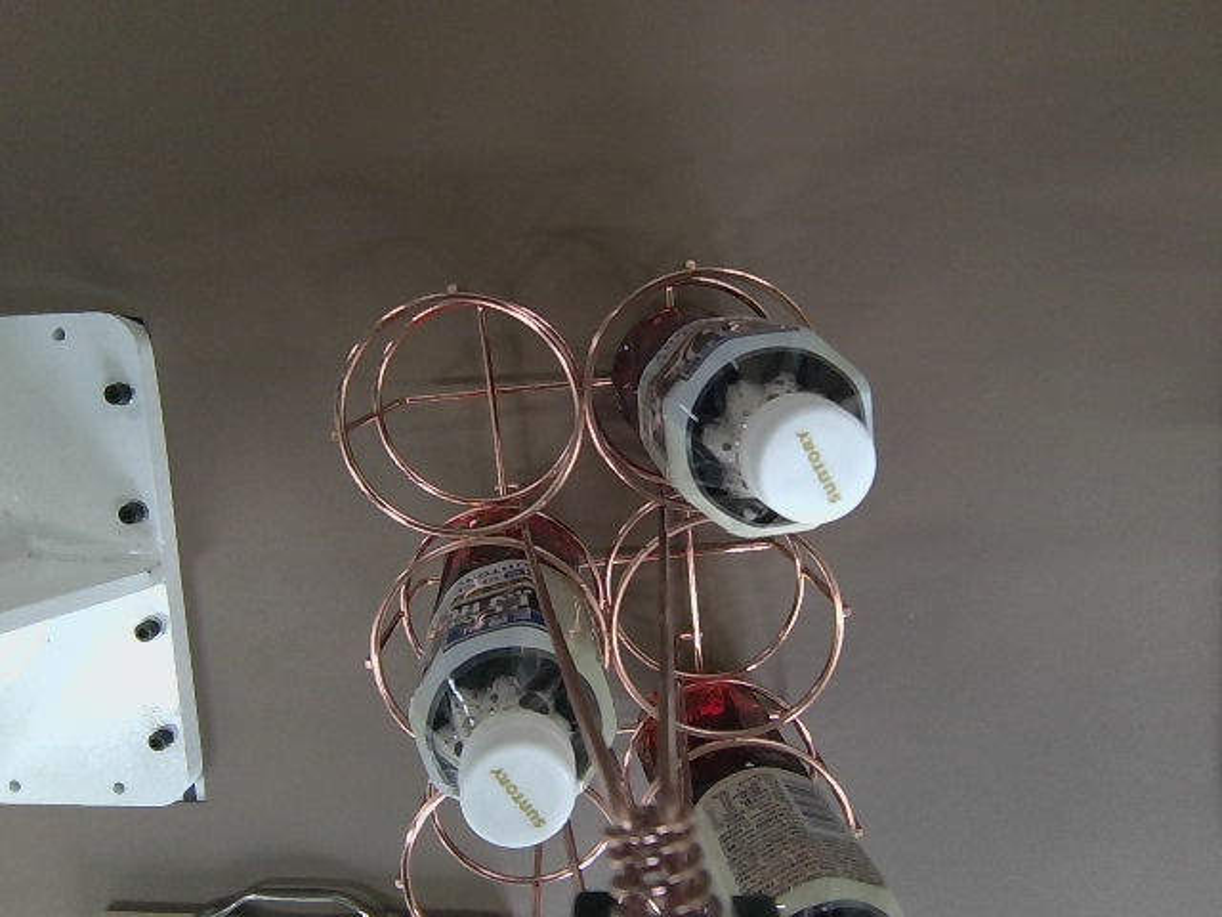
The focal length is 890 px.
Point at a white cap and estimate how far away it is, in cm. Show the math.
Pixel: (520, 788)
Opposite edges: (519, 711), (519, 847)
Size in pixels = 847 - 711 = 136 px
Actual size ≈ 3.5 cm
Distance from the camera = focal length * actual size / size in pixels = 890 * 3.5 / 136 = 22.9 cm
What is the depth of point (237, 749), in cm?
48.3
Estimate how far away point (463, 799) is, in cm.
23.9
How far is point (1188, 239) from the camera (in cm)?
40.1
